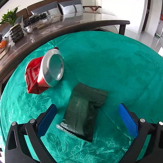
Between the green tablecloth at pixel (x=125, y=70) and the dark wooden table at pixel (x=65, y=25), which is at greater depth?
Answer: the dark wooden table
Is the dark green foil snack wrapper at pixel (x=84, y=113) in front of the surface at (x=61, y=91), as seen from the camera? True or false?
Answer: true
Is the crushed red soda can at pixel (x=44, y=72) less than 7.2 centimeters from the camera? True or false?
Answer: false
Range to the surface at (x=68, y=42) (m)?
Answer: 0.228 meters
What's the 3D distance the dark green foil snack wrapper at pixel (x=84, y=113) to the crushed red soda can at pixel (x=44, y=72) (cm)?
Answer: 7.7 centimeters
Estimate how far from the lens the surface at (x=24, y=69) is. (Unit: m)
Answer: 0.184 meters
